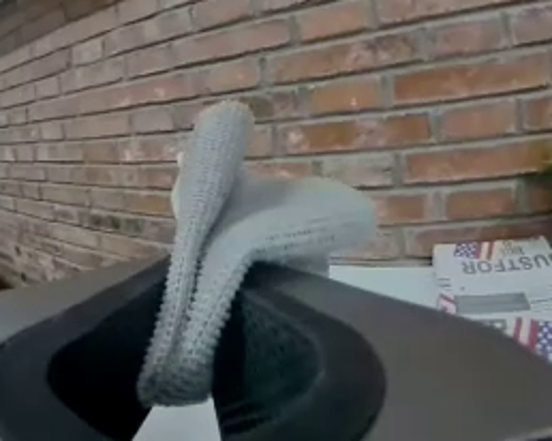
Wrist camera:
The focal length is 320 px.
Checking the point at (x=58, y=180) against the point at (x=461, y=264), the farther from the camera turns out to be the point at (x=58, y=180).
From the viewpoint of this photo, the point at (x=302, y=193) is 11.2 centimetres away.
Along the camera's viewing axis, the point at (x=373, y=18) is 41.0 centimetres out.
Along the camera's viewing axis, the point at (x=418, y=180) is 49.2 centimetres out.
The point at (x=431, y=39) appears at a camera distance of 40.3 centimetres.
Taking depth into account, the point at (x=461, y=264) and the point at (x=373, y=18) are 36.6 centimetres apart.
